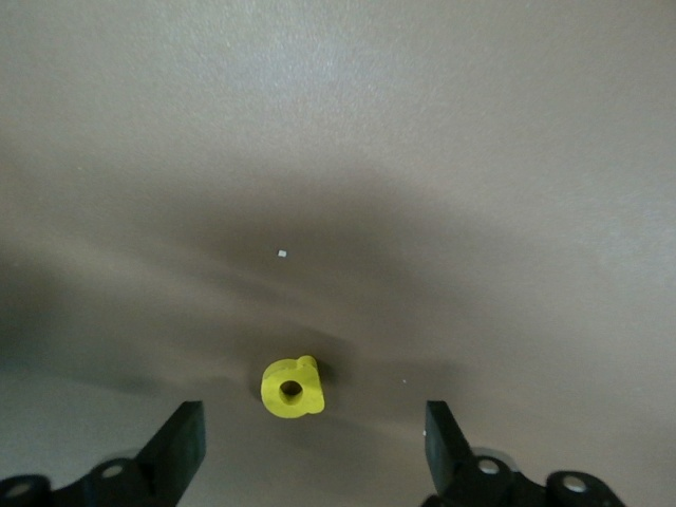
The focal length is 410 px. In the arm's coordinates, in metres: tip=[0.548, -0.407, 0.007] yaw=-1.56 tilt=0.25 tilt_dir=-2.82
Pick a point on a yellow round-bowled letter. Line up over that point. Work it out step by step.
Yellow round-bowled letter: at (290, 388)
Spot straight below the gripper: (315, 397)
Error right in the image ≈ -0.010 m
Error up in the image ≈ 0.002 m
Image right, in the arm's axes = (cos(yaw), sin(yaw)) = (cos(-1.56), sin(-1.56)) = (0.011, -1.000)
Image up, in the arm's axes = (-sin(yaw), cos(yaw)) = (1.000, 0.011)
Move = error right × image right + error up × image up = -0.010 × (0.011, -1.000) + 0.002 × (1.000, 0.011) = (0.002, 0.010) m
Target = tip + move = (0.548, -0.407) + (0.002, 0.010) = (0.550, -0.397) m
Length of the move = √(0.002² + 0.010²) = 0.010 m
Already lined up (within 0.02 m)? 0.010 < 0.02, so yes
